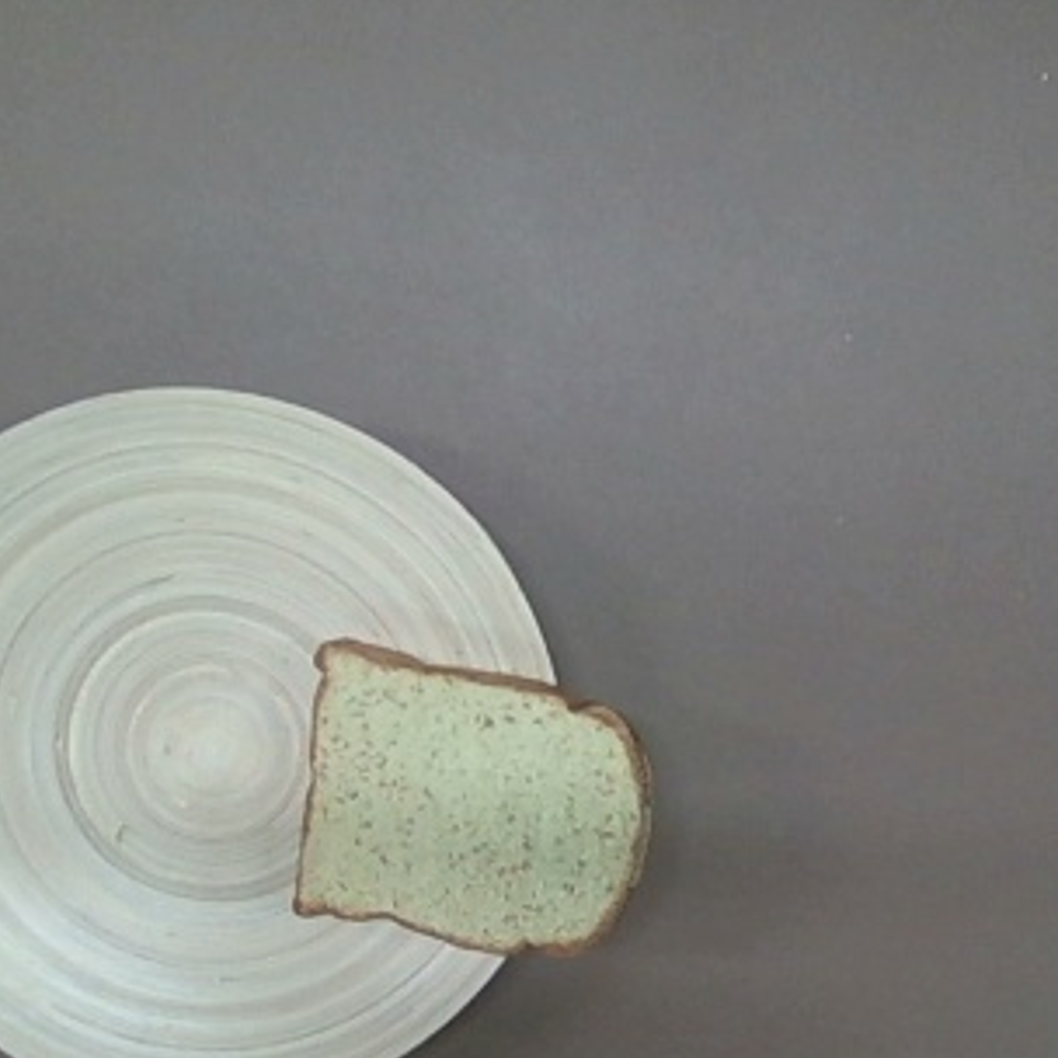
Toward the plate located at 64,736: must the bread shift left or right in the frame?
Left.
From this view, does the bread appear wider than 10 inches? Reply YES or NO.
NO.
